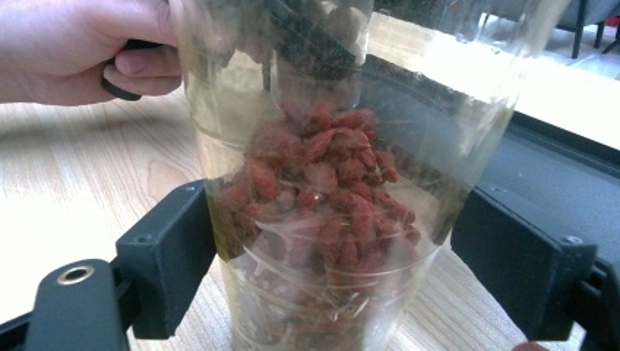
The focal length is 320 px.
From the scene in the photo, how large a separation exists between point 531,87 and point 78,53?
40.2 cm

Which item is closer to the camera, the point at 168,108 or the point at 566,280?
the point at 566,280

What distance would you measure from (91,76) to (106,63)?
14 millimetres

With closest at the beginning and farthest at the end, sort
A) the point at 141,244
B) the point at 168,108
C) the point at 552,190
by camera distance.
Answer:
the point at 141,244
the point at 552,190
the point at 168,108

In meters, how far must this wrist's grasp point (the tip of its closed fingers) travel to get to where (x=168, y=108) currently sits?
0.181

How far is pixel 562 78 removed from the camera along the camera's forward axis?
363 mm

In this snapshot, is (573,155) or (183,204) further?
(573,155)

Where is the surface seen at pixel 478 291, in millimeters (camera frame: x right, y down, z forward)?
(72, 49, 134)

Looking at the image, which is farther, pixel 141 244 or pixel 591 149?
pixel 591 149

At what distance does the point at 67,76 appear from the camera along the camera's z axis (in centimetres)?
21.7

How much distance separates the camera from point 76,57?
19.8 centimetres

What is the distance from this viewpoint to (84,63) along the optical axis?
8.01 inches

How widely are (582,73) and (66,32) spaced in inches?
20.13

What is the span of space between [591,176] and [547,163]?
22 millimetres

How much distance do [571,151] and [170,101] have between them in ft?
0.915

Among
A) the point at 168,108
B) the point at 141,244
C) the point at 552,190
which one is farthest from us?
the point at 168,108

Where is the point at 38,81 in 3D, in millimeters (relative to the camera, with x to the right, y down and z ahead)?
(-182, -63, 213)

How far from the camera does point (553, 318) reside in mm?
68

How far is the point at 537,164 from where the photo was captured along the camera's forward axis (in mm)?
187

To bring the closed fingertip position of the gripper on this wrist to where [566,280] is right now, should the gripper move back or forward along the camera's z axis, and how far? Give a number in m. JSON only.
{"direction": "back", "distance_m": 0.048}

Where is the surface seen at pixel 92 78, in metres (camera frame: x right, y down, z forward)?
(-0.156, -0.070, 0.226)

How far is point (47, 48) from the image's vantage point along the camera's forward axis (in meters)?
0.192

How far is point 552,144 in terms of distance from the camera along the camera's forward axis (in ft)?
0.658

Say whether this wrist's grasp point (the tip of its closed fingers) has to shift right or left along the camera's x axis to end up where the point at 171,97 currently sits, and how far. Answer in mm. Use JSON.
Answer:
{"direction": "left", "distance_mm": 120}

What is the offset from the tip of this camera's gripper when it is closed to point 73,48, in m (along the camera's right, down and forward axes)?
(-0.153, -0.084, 0.081)

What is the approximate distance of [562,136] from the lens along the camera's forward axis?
0.649 feet

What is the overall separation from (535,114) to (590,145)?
102 mm
